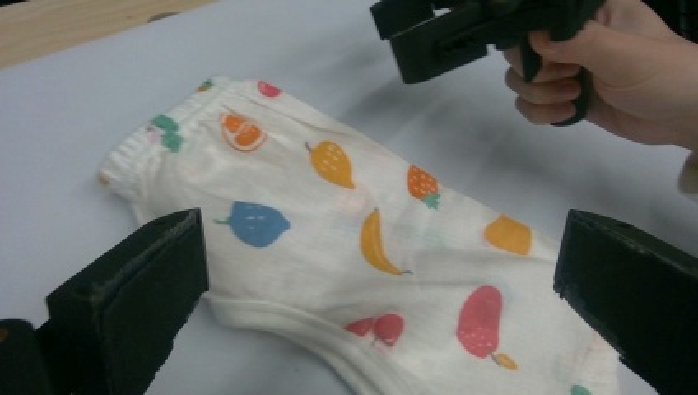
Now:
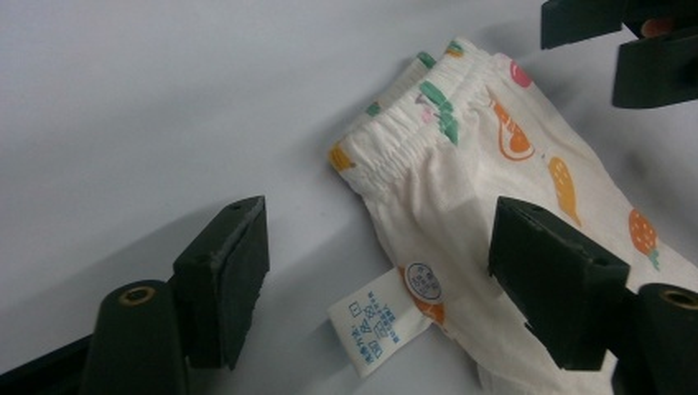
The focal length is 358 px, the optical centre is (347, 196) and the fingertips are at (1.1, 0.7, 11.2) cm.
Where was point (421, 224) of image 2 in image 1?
[153, 210]
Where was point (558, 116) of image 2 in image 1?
[313, 110]
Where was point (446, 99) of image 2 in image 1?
[176, 123]
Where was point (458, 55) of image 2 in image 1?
[205, 89]
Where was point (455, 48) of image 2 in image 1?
[206, 84]
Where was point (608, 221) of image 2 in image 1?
[384, 179]
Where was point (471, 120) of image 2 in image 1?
[199, 132]
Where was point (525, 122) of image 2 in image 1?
[273, 122]
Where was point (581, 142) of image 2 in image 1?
[341, 124]
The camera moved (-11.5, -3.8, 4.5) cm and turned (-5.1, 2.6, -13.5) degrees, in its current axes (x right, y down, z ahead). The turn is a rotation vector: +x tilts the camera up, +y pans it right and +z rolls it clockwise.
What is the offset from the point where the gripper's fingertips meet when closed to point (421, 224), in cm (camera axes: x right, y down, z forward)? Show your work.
In image 1: (153, 210)
Lens distortion: small
Corrected for the turn = (153, 210) rotated by (5.1, -2.6, 13.5) degrees = (136, 129)
Disparity in x = 136 − 421 = -285 px
Pixels from centre = 136 − 347 = -211 px
Depth = (focal length × move right − pixels from centre × move ahead) ÷ disparity = (358 × (-11.5) − (-211) × 4.5) ÷ (-285) = (-4117 − (-949.5)) ÷ (-285) = -3167.5 ÷ (-285) = 11.1 cm
Right of the camera = (x − centre x) × depth ÷ focal length = (421 − 347) × 11.1 ÷ 358 = 2.3 cm
Down from the camera = (y − centre y) × depth ÷ focal length = (224 − 196) × 11.1 ÷ 358 = 0.9 cm
Offset = (right, down, depth) − fingertips = (2.3, 0.9, 11.1) − (1.1, 0.7, 11.2) = (1.2, 0.2, -0.1) cm
If I closed now, would that point be between the fingertips? yes
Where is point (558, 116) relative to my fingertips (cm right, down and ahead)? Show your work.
In image 1: (313, 110)
Lens distortion: small
Corrected for the turn = (313, 110) rotated by (5.1, -2.6, 13.5) degrees = (321, 68)
Disparity in x = 321 − 558 = -237 px
Pixels from centre = 321 − 347 = -26 px
Depth = (focal length × move right − pixels from centre × move ahead) ÷ disparity = (358 × (-11.5) − (-26) × 4.5) ÷ (-237) = (-4117 − (-117)) ÷ (-237) = -4000 ÷ (-237) = 16.9 cm
Right of the camera ≈ 10.1 cm
Down from the camera ≈ -3.9 cm
Offset = (right, down, depth) − fingertips = (10.1, -3.9, 16.9) − (1.1, 0.7, 11.2) = (9.0, -4.6, 5.7) cm
If I closed now, would that point be between the fingertips? no
